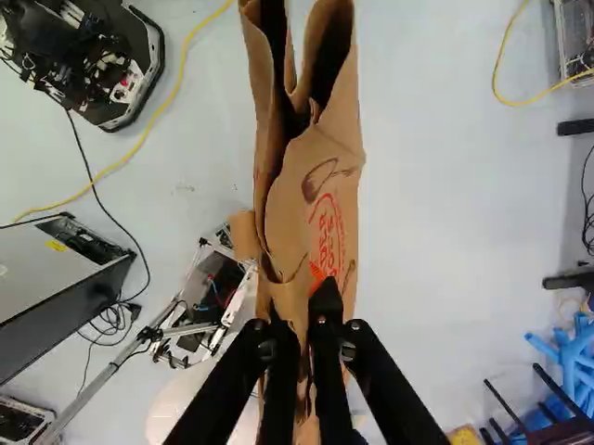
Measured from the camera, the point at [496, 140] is 1085 mm away.
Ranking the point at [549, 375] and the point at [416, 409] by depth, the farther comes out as the point at [549, 375].
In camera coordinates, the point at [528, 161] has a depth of 1106 mm.
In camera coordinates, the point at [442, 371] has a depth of 1488 mm.
